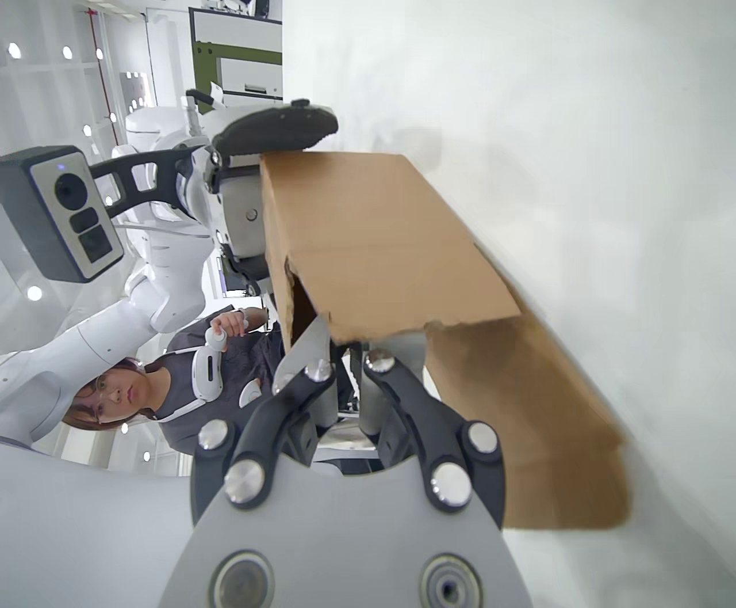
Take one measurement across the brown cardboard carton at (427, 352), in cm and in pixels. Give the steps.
Actual size ≈ 20.2 cm
Edge pixels: (271, 153), (564, 527)
Size in the image = √((564 − 271)² + (527 − 153)²) = 475 px
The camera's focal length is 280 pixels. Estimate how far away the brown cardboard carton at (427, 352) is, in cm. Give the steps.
Distance = focal length × actual size / size in the image = 280 × 20.2 / 475 = 11.9 cm
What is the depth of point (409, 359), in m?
0.096
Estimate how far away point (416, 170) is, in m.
0.147
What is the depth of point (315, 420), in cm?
8.2
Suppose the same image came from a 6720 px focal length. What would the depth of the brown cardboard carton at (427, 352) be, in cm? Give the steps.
Distance = focal length × actual size / size in the image = 6720 × 20.2 / 475 = 285.8 cm
